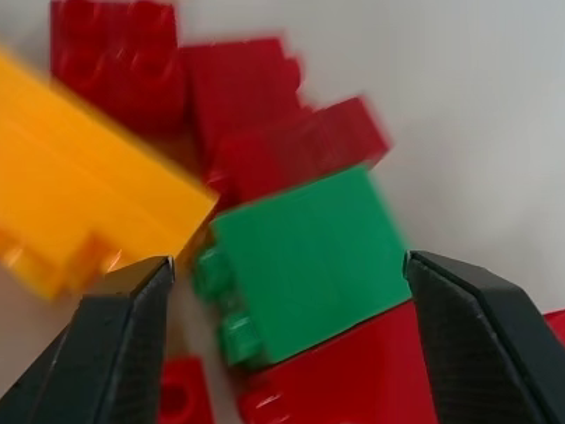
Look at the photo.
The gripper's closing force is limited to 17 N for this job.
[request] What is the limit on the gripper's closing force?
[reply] The closing force is limited to 17 N.
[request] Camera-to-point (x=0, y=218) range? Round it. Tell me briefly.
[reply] Around 0.10m.
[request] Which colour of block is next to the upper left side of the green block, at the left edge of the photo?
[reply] The yellow-orange block
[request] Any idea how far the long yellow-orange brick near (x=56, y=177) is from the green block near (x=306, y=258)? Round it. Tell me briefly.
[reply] Straight line: 0.05m.
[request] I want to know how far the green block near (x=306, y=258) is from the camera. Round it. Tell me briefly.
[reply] Roughly 0.12m from the viewpoint.
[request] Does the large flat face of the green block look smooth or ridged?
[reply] Smooth
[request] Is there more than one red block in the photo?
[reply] Yes, there are several red blocks.
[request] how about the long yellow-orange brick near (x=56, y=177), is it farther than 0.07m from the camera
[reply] yes
